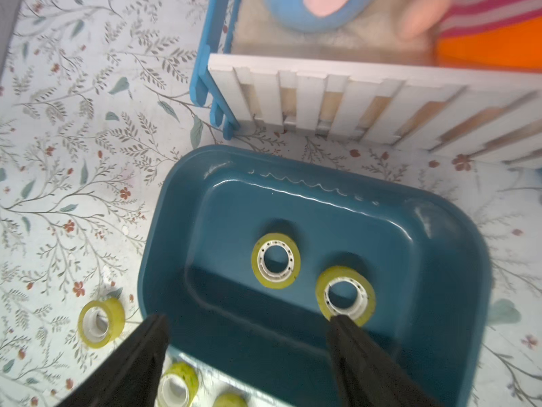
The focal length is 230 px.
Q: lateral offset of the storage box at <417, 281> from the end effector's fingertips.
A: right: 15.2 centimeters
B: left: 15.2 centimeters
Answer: A
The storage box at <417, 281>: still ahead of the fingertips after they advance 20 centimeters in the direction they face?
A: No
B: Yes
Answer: A
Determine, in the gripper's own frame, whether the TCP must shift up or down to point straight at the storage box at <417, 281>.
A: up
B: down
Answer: B
